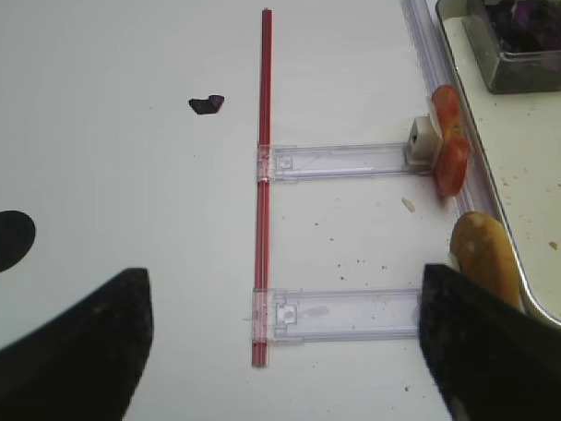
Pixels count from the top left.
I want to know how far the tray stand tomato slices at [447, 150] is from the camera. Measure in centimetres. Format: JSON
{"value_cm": 34.7}
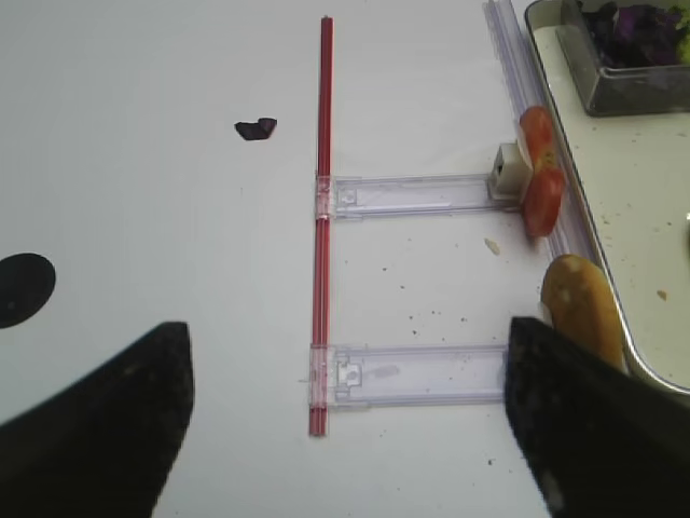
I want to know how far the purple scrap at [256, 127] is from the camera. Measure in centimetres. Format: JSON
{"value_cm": 45.7}
